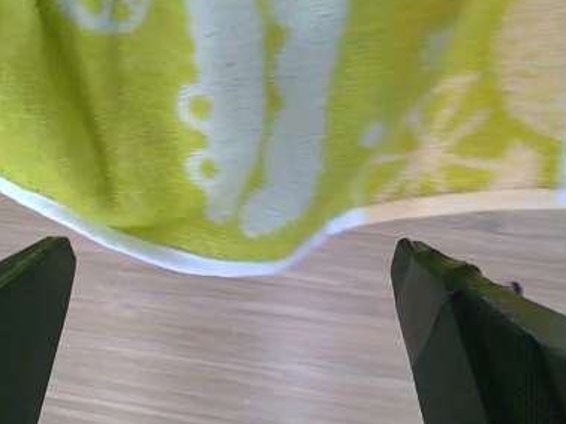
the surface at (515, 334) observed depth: 0.09 meters.
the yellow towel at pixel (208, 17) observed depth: 0.16 meters.
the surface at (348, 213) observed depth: 0.19 meters.
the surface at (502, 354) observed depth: 0.10 meters.
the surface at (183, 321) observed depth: 0.23 meters.
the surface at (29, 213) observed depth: 0.21 meters.
